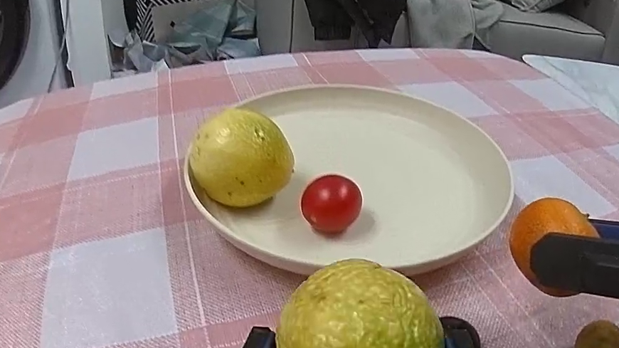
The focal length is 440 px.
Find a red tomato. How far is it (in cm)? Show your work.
Location: (330, 202)
Opposite edges: (309, 224), (352, 181)
Size in pixels = √((352 − 309)² + (224 − 181)²) = 61 px
Actual size ≈ 3.1 cm
Depth = focal length × actual size ÷ size in pixels = 440 × 3.1 ÷ 61 = 22.4 cm
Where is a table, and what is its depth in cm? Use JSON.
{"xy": [14, 277], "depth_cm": 18.7}
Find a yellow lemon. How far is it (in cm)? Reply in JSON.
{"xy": [241, 156], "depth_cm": 21.5}
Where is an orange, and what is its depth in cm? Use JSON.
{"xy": [547, 225], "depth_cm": 15.2}
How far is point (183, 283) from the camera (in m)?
0.203
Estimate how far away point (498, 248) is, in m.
0.243
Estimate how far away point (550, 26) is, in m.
1.276
